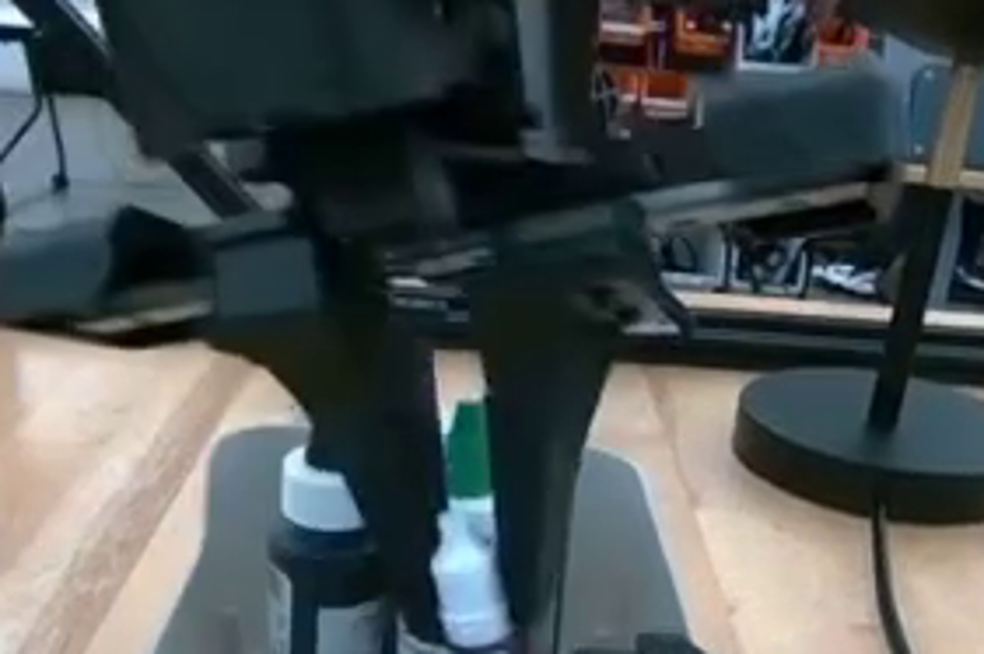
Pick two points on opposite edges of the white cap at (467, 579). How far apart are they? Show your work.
True size ~ 2.8 cm
Endpoints: (453, 513), (481, 643)
Size in the image = sqrt((481 - 453)**2 + (643 - 513)**2) = 133 px
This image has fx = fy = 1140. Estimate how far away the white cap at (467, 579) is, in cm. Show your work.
Depth = focal length * true size / size in the image = 1140 * 2.8 / 133 = 24.0 cm
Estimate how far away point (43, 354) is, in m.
0.652
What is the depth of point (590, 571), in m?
0.369
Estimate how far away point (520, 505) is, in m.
0.222
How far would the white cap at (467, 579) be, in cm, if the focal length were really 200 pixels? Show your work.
Depth = focal length * true size / size in the image = 200 * 2.8 / 133 = 4.2 cm
